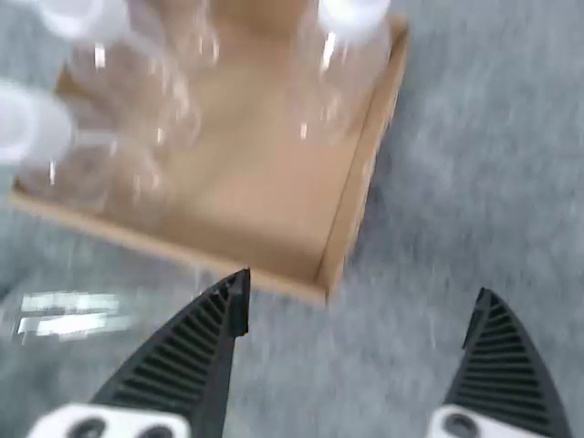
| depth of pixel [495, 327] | 102mm |
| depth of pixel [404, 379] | 233mm |
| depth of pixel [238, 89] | 249mm |
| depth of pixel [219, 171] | 244mm |
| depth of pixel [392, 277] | 237mm |
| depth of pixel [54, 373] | 227mm |
